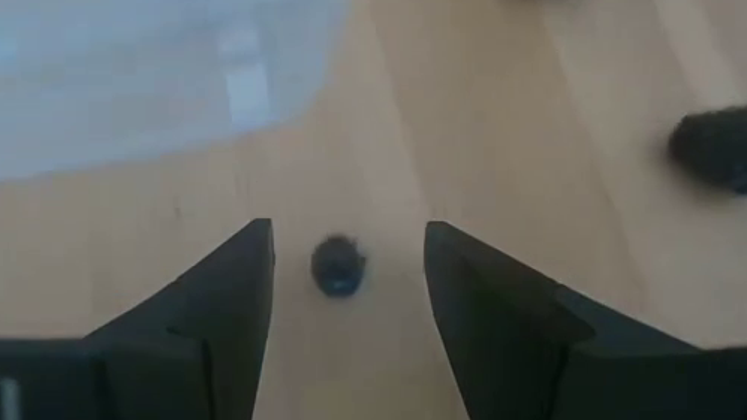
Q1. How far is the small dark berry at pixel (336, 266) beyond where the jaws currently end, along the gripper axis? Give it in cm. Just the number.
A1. 1.1

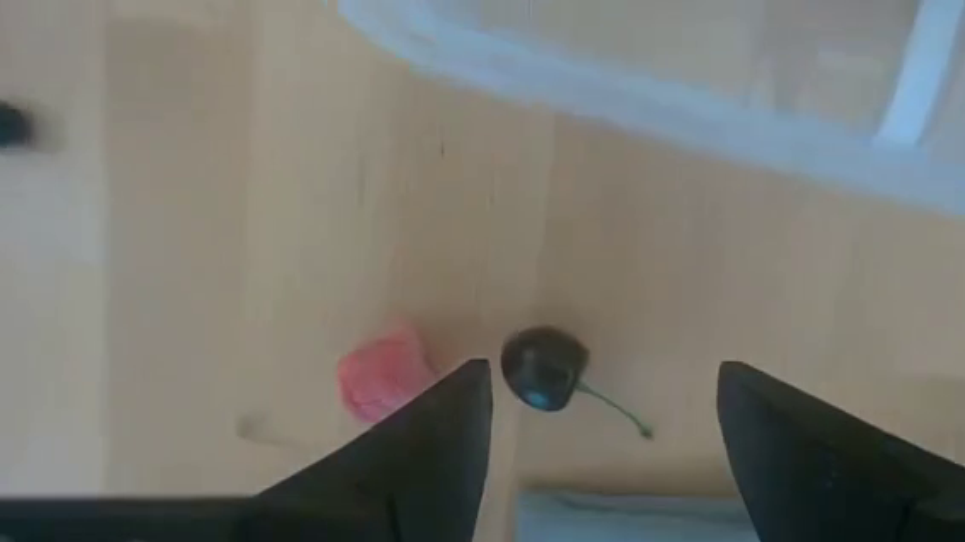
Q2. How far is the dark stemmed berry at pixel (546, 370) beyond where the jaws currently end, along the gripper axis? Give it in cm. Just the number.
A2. 4.5

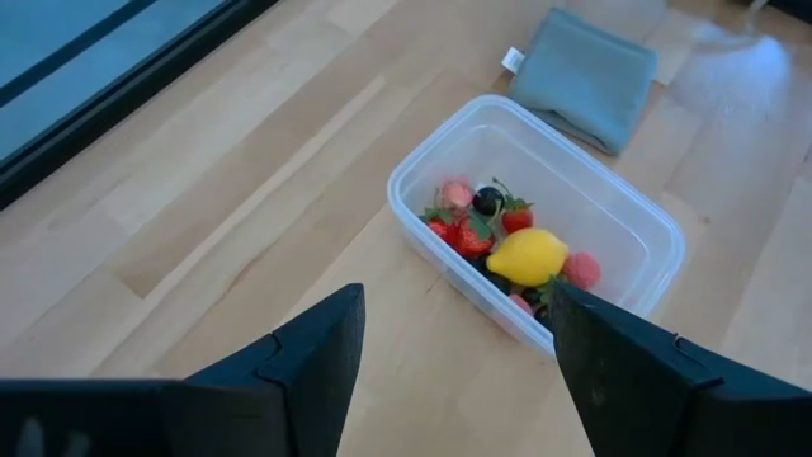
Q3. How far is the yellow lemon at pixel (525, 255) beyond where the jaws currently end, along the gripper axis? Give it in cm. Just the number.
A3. 18.2

